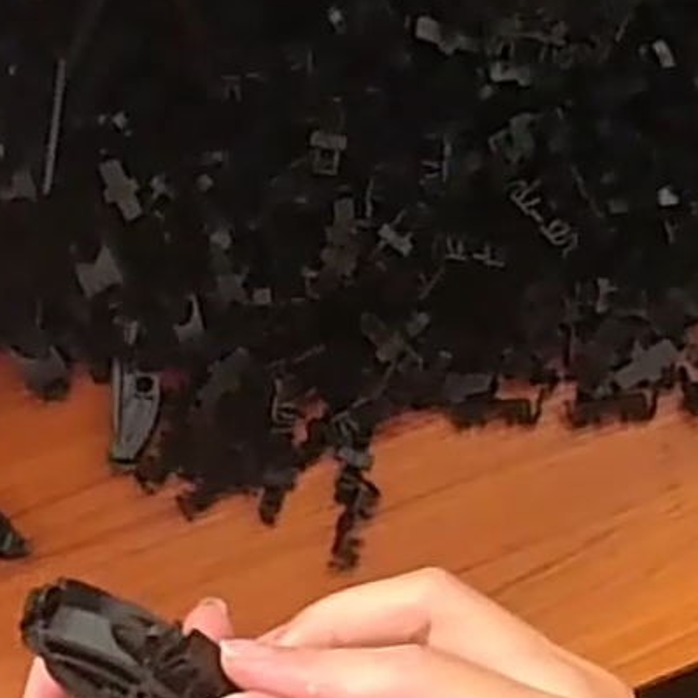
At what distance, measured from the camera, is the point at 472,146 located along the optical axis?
441mm

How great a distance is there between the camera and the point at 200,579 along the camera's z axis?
428 millimetres

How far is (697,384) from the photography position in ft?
1.47

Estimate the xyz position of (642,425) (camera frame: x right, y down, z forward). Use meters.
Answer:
(0.114, 0.030, 0.448)

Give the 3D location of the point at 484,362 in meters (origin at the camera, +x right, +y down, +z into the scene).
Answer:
(0.054, 0.005, 0.453)

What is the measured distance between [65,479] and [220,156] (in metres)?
0.14

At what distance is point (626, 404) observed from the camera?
444mm

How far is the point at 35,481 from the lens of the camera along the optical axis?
0.44 metres

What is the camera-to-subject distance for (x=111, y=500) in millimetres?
439

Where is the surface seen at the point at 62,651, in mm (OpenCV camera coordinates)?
(-61, 64, 242)

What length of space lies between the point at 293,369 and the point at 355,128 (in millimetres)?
95

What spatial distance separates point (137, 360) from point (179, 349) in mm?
17

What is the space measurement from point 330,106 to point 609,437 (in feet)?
0.55

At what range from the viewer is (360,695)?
9.26 inches

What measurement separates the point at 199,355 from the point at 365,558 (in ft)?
0.34

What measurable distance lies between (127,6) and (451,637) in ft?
1.10

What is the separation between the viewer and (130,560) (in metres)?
0.43

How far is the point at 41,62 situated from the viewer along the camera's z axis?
46.0 cm
